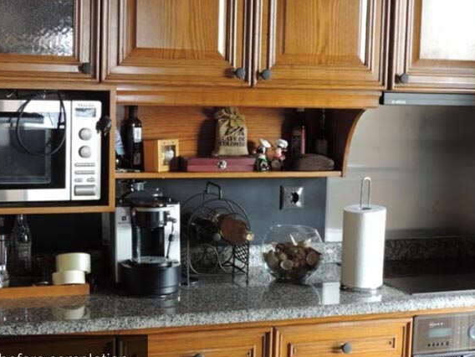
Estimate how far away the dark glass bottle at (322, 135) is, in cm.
321.1
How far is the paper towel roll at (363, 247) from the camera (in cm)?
291.6
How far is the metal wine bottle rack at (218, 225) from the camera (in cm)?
315.2
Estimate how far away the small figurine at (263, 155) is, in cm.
306.2
